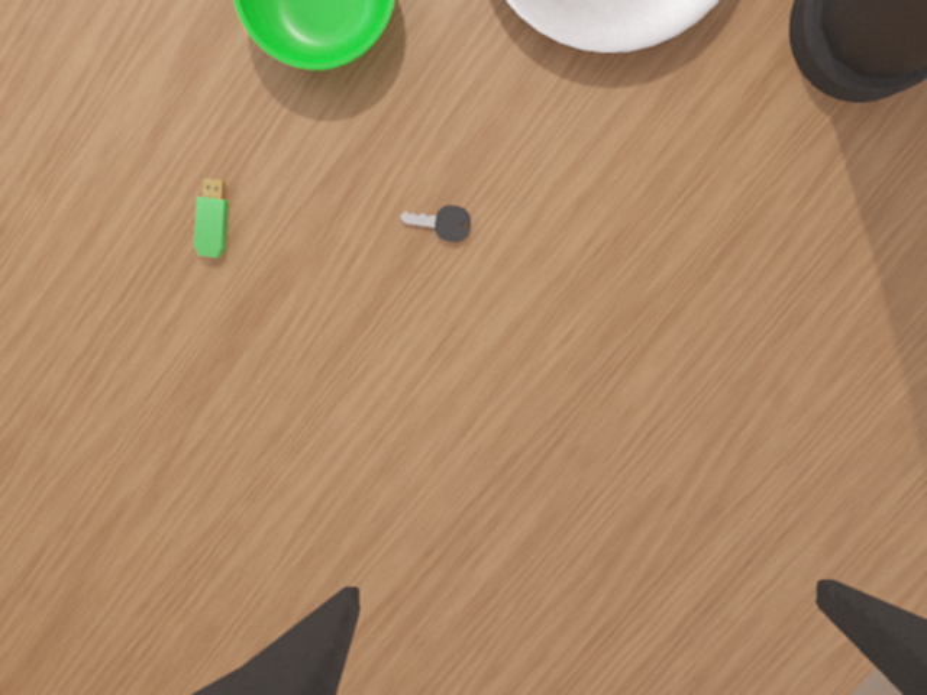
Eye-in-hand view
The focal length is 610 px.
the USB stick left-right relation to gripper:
left
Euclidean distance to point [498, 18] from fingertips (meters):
0.341
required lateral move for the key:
left
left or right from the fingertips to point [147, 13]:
left
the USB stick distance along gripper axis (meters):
0.252
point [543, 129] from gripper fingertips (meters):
0.302
